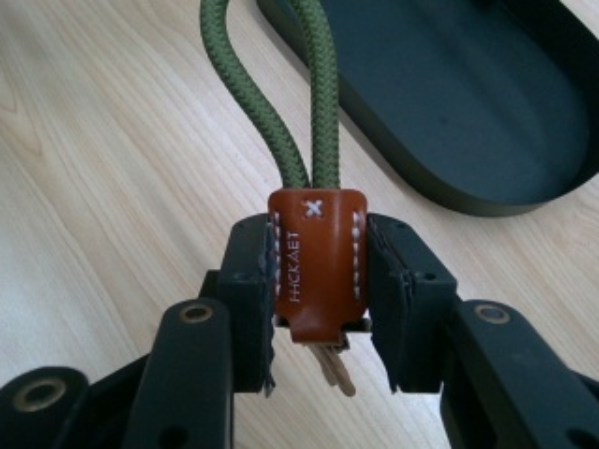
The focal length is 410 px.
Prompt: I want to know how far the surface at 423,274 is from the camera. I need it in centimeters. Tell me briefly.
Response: I'd estimate 7.6 cm.

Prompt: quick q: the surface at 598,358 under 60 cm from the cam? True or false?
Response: True

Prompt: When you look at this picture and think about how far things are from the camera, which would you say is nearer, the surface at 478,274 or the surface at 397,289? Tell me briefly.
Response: Looks like the surface at 397,289.

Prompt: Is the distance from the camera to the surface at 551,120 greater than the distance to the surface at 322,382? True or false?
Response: True

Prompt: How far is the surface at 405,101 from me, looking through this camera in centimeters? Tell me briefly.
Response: It's about 28.5 cm away.

